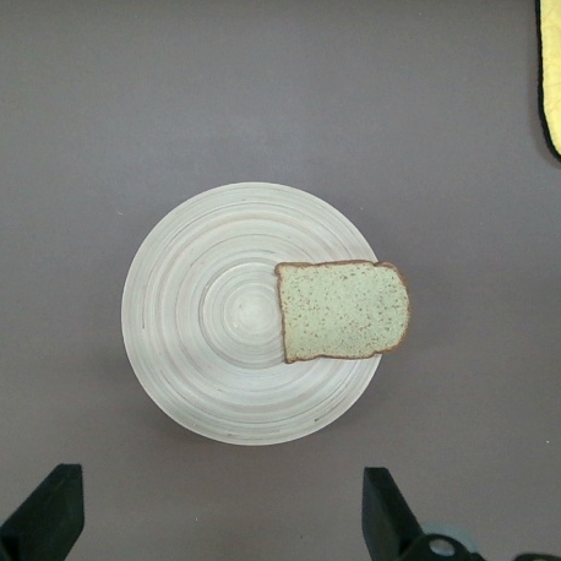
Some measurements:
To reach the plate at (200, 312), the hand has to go left.
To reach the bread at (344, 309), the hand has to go right.
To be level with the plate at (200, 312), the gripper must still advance 39.3 centimeters.
